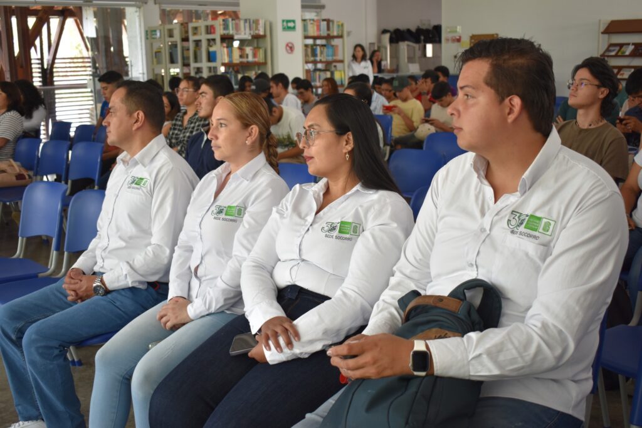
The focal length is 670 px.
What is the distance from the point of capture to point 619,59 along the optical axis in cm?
1188

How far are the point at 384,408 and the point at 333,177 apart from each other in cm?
102

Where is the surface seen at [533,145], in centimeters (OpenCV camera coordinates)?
(54, -17, 171)

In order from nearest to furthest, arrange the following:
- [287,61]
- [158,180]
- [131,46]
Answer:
[158,180] → [287,61] → [131,46]

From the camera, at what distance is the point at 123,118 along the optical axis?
9.77ft

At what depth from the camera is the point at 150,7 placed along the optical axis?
12.9 m

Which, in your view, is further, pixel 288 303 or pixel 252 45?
pixel 252 45

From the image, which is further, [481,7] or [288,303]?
[481,7]

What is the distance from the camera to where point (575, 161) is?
1.64 meters

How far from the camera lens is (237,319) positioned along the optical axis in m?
2.30

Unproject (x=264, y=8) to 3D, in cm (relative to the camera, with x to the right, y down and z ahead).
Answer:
(-93, -336, 1101)

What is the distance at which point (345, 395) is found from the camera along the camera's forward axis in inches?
61.7

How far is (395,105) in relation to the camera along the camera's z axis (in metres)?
8.11

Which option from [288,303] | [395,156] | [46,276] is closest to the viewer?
[288,303]

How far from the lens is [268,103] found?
5.97 meters

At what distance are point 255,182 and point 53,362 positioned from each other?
102 cm

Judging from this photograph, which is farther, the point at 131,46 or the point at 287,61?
the point at 131,46

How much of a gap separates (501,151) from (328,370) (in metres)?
0.80

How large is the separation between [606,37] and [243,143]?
11.3 meters

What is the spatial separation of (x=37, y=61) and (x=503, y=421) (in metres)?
13.9

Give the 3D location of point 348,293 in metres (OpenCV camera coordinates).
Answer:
(0.08, 0.24, 2.04)

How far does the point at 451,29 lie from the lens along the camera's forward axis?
1430 centimetres

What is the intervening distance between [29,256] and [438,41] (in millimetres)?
15534
